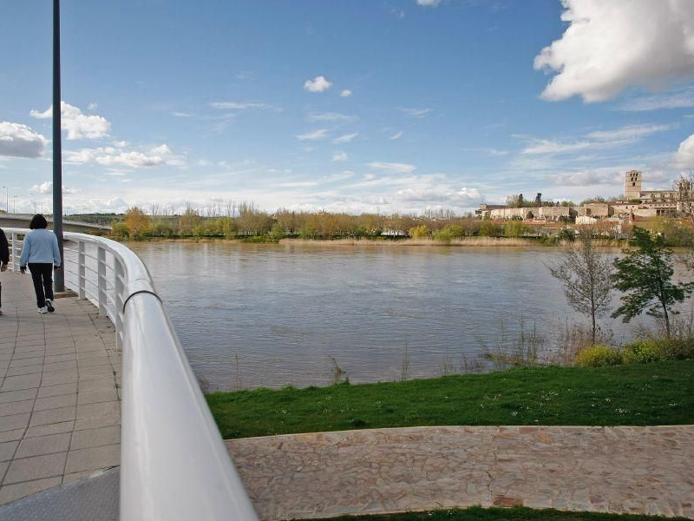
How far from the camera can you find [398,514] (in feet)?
14.1

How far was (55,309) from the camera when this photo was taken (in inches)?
327

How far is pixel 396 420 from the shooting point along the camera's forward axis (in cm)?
675

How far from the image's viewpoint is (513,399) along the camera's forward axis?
25.2 ft

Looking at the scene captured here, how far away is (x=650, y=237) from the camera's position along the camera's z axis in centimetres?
1685

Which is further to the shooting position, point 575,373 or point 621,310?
point 621,310

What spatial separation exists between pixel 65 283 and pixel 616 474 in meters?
10.0

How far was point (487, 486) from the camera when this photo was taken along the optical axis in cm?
478

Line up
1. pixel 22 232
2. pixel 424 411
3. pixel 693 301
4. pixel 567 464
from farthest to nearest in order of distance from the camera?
pixel 693 301 > pixel 22 232 > pixel 424 411 > pixel 567 464

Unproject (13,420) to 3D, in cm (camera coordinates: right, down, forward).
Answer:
(-240, 115, 387)

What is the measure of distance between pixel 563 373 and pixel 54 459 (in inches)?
342

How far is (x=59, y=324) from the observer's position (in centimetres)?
720

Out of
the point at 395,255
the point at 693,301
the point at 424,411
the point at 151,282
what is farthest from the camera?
the point at 395,255

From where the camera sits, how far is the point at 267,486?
4718 millimetres

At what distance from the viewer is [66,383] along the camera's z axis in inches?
185

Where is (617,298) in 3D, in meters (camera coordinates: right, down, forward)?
(11.55, 1.62, 23.56)

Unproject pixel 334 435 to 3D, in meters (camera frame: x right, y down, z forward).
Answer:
(-0.14, 1.93, 6.00)

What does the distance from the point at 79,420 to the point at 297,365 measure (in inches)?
329

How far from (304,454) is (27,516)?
3100mm

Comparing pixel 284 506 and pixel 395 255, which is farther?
pixel 395 255

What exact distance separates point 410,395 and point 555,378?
280cm

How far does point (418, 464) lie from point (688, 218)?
17107mm

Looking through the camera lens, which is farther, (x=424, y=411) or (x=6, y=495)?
(x=424, y=411)
